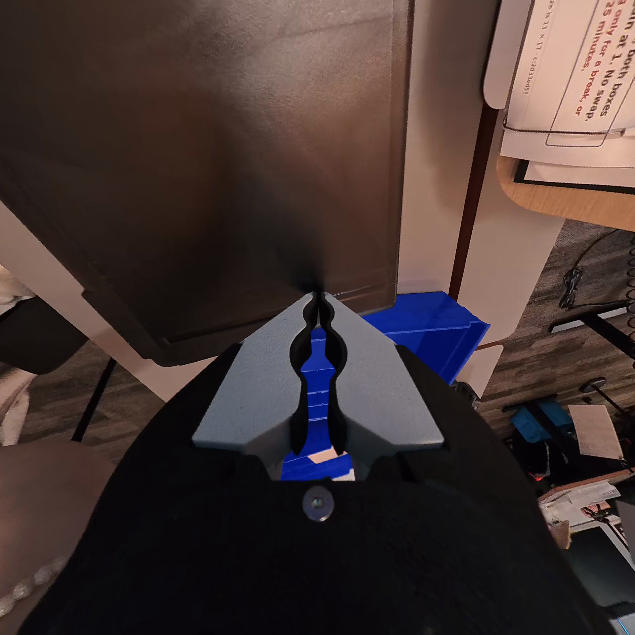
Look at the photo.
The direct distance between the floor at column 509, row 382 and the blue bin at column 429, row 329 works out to 2654 mm.
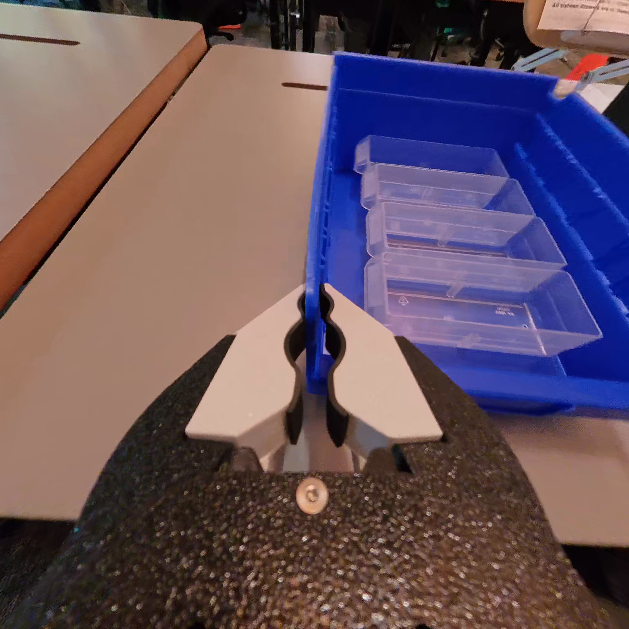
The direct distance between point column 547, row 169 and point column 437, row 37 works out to 1806 mm.
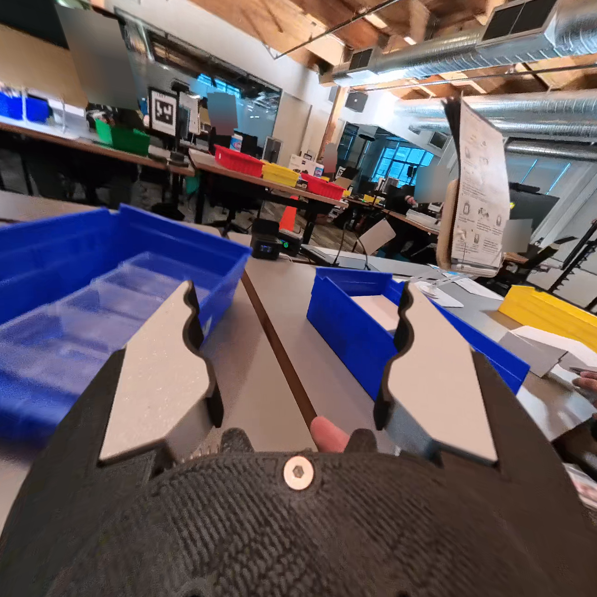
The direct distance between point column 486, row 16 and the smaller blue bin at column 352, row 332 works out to 4880 mm.
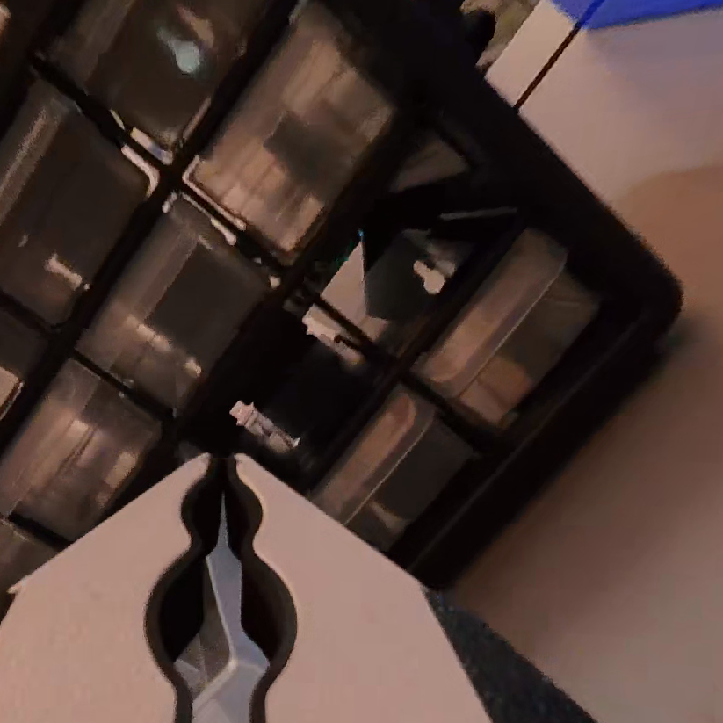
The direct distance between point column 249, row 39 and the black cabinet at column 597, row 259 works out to 120 mm.
